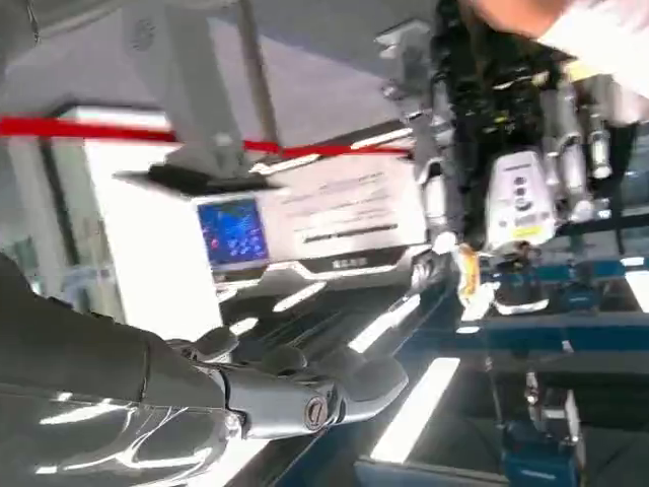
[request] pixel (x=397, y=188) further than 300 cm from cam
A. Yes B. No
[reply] A
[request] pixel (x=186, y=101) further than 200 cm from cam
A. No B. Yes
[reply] A
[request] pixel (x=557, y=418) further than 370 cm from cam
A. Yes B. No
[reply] B
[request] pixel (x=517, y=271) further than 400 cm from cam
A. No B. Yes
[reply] A
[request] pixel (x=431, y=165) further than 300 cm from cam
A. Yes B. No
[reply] B
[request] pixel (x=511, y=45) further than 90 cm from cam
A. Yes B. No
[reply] A
